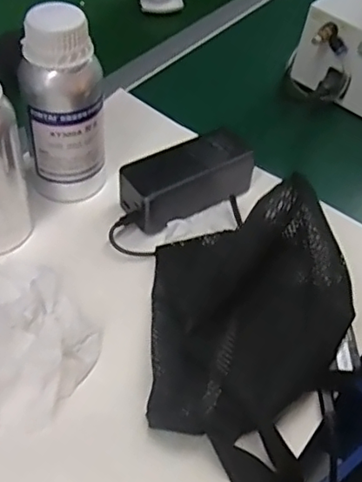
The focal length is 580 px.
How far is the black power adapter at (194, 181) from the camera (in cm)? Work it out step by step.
Endpoints: (122, 209), (252, 150)
Actual size: about 13.7 cm
Size in the image = sqrt((252 - 122)^2 + (209 - 150)^2) = 143 px
Distance = focal length * actual size / size in the image = 580 * 13.7 / 143 = 55.6 cm
